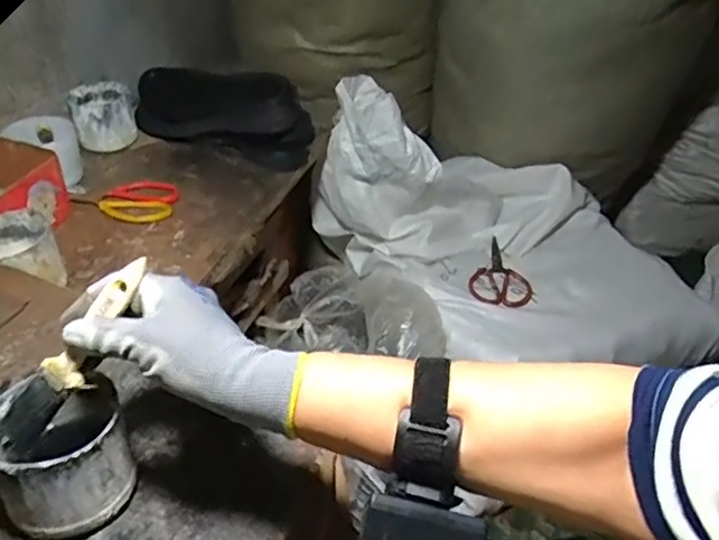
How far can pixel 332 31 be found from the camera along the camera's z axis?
4.139 ft

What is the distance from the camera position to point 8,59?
82.2 cm

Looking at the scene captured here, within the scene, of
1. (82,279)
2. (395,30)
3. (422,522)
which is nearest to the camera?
(422,522)

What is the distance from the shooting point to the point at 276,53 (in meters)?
1.201

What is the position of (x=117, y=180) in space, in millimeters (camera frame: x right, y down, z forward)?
(-354, -130, 920)

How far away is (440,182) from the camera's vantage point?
1.120 metres

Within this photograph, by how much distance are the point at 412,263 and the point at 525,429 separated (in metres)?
0.897

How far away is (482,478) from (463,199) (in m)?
0.895

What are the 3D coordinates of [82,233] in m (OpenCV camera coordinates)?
(-0.369, -0.049, 0.840)

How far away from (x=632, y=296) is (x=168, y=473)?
3.193 feet

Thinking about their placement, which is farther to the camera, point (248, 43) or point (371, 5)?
point (248, 43)

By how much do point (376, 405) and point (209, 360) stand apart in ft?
0.348

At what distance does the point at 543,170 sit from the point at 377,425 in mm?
1037

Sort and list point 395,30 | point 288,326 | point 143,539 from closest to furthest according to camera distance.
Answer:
point 143,539 < point 288,326 < point 395,30

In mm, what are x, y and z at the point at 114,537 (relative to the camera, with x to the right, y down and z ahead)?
(-179, 195, 461)

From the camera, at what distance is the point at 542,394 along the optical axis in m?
0.343

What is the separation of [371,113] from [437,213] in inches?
10.58

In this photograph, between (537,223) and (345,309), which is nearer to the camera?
(345,309)

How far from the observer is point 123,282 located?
417 mm

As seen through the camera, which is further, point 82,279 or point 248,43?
point 248,43

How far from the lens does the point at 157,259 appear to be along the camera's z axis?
0.790 metres

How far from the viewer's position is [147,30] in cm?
108.7

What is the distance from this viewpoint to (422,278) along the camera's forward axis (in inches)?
44.21
